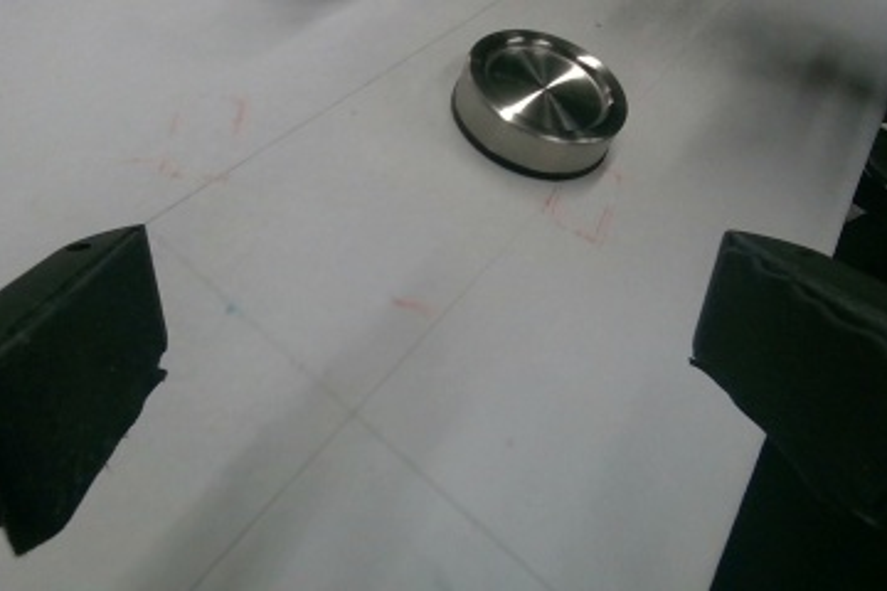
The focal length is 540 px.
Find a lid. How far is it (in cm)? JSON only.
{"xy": [540, 99], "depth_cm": 22.5}
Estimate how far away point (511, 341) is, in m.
0.181
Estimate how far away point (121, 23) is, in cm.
22.2
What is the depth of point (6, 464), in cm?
5.6
